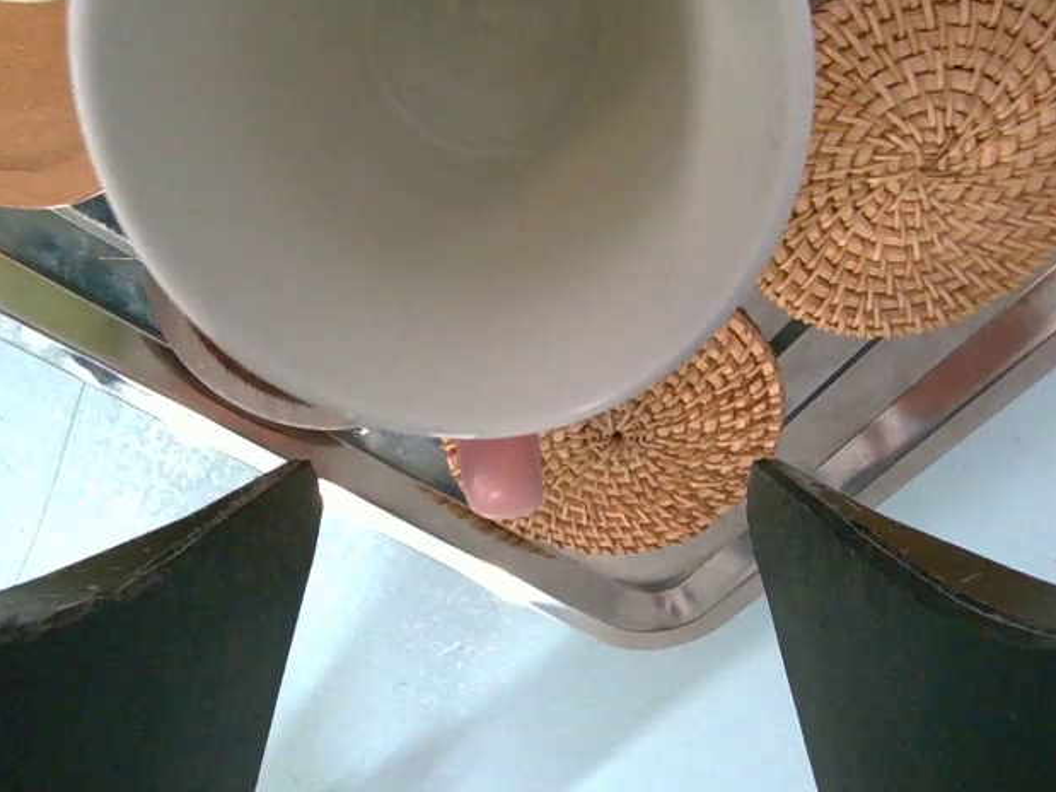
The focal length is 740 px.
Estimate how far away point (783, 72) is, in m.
0.077
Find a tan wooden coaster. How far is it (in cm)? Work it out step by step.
Position in the image: (647, 466)
Opposite edges: (532, 540), (780, 384)
Apparent span = √((780 − 532)² + (540 − 384)²) = 293 px
Real span ≈ 10.0 cm
Distance = focal length × real span ÷ apparent span = 740 × 10.0 ÷ 293 = 25.3 cm
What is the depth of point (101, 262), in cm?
20.9
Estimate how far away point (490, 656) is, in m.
0.303
